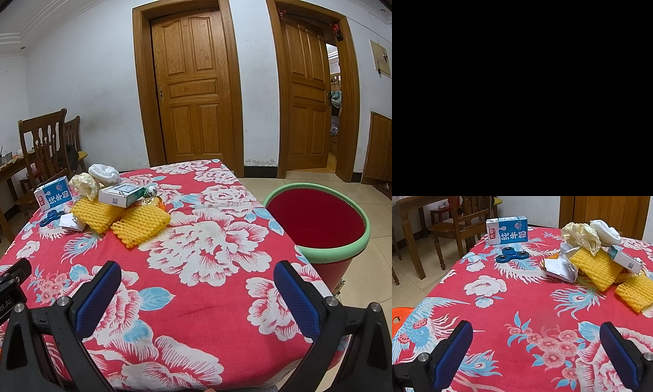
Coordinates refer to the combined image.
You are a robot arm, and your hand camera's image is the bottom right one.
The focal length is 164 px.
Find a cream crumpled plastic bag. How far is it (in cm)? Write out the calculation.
Position in the image: (581, 234)
Opposite edges: (562, 227), (601, 245)
Size in the image = √((601 - 562)² + (245 - 227)²) = 43 px
Physical size ≈ 7.2 cm
Depth = focal length × physical size / size in the image = 164 × 7.2 / 43 = 27.5 cm
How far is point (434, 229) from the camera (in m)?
1.096
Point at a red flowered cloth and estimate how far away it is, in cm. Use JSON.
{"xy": [513, 313], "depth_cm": 22.1}
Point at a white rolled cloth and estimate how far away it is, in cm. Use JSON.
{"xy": [605, 231], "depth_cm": 25.4}
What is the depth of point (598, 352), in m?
0.166
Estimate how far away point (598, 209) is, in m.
1.794
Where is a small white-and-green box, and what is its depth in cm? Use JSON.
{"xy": [626, 259], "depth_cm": 22.6}
